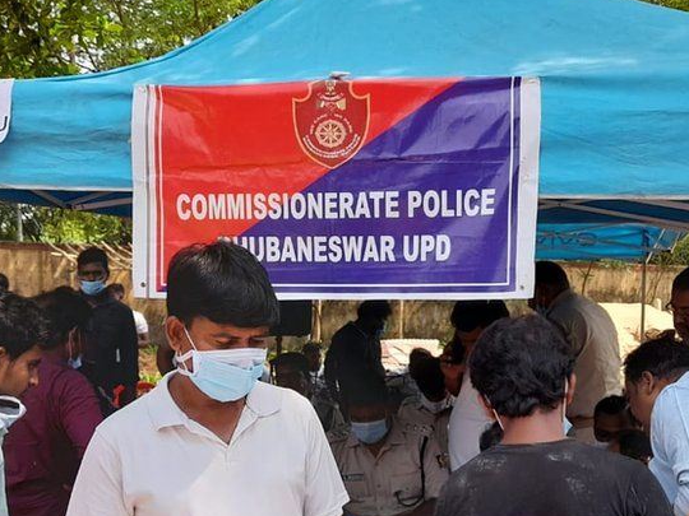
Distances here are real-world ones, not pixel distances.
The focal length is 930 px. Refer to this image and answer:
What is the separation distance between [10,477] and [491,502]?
2.05 m

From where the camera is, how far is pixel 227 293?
84.0 inches

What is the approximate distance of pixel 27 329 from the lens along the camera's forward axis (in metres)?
2.55

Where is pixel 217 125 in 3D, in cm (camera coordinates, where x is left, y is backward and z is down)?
(41, -302, -43)

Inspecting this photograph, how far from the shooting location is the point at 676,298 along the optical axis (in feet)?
13.9

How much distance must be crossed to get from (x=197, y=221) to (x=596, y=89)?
1.32 m

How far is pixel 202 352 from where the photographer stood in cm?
215

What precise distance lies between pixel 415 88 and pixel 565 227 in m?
5.09

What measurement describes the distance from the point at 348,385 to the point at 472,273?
1.95 m

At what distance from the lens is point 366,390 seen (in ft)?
14.4

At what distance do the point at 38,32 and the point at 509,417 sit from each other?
26.0ft

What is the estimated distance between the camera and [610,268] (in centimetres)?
2070

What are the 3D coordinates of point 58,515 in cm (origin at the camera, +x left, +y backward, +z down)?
(107, -343, 96)

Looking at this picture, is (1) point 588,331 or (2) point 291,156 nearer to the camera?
(2) point 291,156

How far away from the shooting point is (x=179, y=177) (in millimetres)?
3014

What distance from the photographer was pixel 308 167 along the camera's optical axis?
9.70ft

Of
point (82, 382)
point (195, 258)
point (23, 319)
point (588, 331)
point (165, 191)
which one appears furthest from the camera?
point (588, 331)

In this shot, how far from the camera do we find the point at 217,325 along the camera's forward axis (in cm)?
215

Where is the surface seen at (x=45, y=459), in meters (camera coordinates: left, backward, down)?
(1.12, -3.43, 0.75)

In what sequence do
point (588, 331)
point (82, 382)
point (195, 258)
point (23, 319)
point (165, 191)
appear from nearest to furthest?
1. point (195, 258)
2. point (23, 319)
3. point (165, 191)
4. point (82, 382)
5. point (588, 331)

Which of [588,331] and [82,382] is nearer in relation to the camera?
[82,382]

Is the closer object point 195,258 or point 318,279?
point 195,258

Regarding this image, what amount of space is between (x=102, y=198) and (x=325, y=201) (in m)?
2.49
